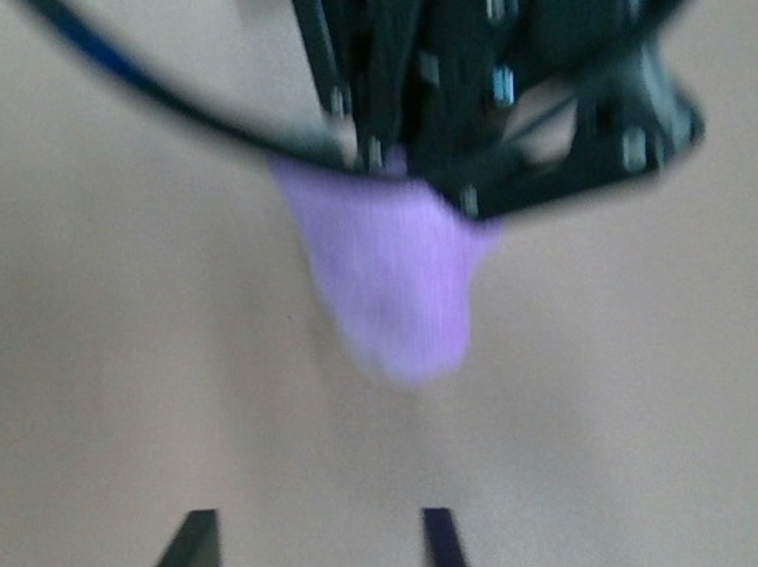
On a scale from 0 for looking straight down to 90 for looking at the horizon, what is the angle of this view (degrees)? 11
